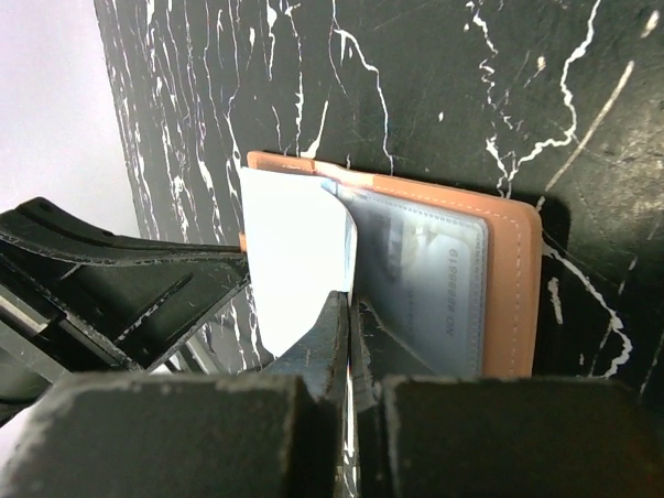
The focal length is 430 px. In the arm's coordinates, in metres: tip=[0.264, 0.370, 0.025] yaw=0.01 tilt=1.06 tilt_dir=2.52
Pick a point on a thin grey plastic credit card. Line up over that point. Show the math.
Thin grey plastic credit card: pixel (422, 252)
Spot straight below the gripper: (381, 296)
Offset right in the image ≈ 0.024 m
Offset up in the image ≈ 0.024 m
Image right, in the arm's axes = (cos(yaw), sin(yaw)) = (cos(0.01), sin(0.01)) = (1.000, 0.010)
Image up, in the arm's axes = (-sin(yaw), cos(yaw)) = (-0.010, 1.000)
Move = offset right * image right + offset up * image up = 0.024 * (1.000, 0.010) + 0.024 * (-0.010, 1.000) = (0.024, 0.024) m
Target = tip + move = (0.264, 0.370) + (0.024, 0.024) = (0.288, 0.394) m
Length of the move = sqrt(0.024^2 + 0.024^2) = 0.034 m
Lined up to begin with (within 0.02 m)? 0.034 >= 0.02, so no
